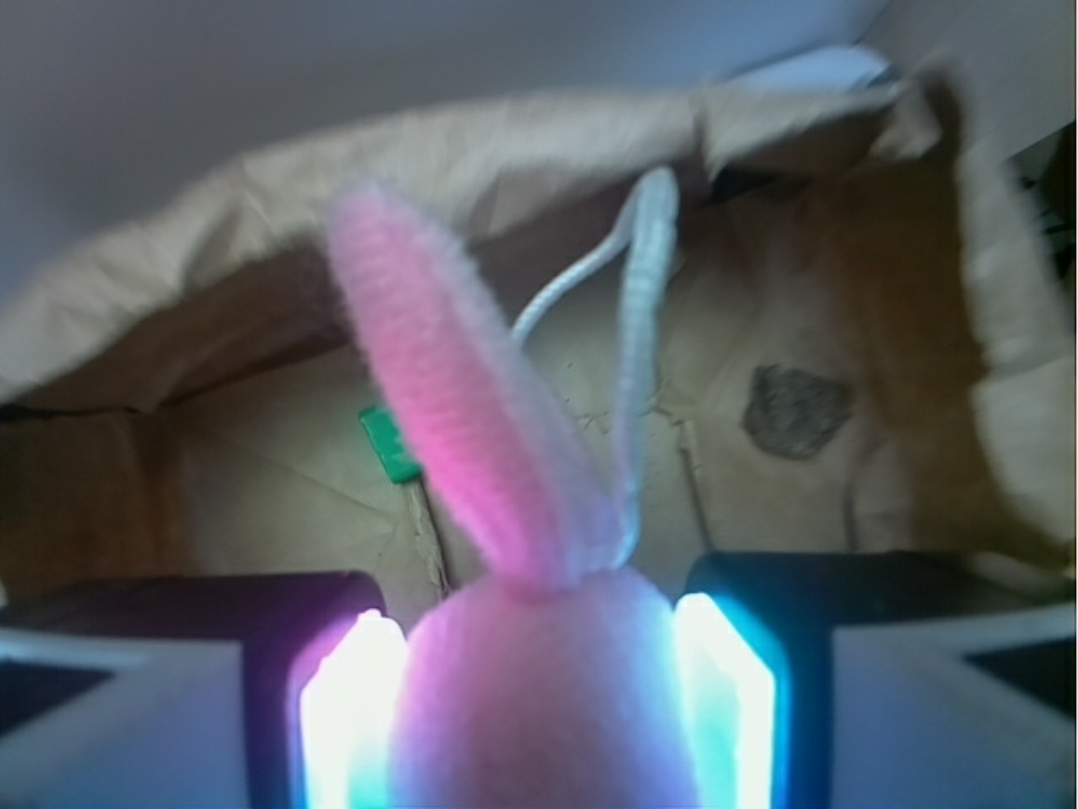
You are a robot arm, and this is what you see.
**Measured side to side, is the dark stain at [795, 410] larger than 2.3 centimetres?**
Yes.

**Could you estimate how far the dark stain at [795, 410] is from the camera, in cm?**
19.2

